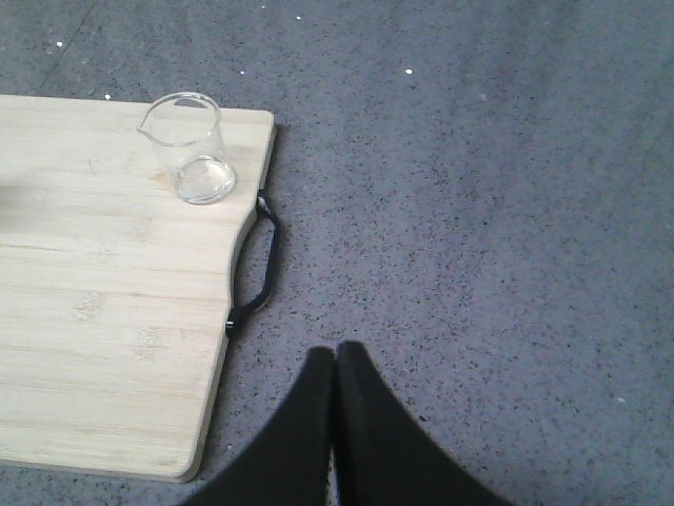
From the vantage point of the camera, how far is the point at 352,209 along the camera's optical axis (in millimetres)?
379

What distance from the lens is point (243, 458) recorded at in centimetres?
7.2

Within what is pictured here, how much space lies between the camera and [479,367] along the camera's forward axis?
0.308 meters

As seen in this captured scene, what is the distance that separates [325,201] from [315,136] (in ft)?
0.233

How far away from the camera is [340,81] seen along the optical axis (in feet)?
1.531

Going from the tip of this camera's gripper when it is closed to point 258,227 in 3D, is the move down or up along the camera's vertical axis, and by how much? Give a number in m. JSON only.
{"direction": "up", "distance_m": 0.042}

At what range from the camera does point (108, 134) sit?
15.69 inches

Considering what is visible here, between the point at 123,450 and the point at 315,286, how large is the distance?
5.63 inches

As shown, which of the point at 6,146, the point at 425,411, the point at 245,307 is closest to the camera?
the point at 425,411

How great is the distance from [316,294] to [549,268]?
0.519ft

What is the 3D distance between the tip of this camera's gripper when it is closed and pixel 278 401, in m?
0.190

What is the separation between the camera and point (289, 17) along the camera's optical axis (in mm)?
526

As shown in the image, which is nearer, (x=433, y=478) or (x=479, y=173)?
(x=433, y=478)

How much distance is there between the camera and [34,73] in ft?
1.540

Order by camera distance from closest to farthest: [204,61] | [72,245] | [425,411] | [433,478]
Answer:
[433,478], [425,411], [72,245], [204,61]

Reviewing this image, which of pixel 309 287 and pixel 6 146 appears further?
pixel 6 146

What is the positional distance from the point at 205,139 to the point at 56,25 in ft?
1.042

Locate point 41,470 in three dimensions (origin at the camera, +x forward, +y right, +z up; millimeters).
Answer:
(269, -155, -118)

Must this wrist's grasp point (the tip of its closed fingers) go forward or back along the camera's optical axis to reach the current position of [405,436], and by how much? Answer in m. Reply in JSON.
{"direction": "back", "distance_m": 0.040}

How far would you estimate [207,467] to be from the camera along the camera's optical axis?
273 mm

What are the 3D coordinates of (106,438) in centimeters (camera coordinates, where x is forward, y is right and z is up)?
(26.3, -11.9, -9.9)

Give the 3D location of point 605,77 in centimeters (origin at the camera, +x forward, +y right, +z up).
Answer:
(47.2, 24.0, 14.9)

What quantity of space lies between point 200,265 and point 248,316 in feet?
0.148

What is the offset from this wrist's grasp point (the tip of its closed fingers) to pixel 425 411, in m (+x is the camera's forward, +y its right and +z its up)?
(0.174, 0.047, -0.064)

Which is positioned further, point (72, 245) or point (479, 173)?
point (479, 173)

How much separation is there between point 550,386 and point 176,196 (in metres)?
0.270

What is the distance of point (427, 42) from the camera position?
50.3cm
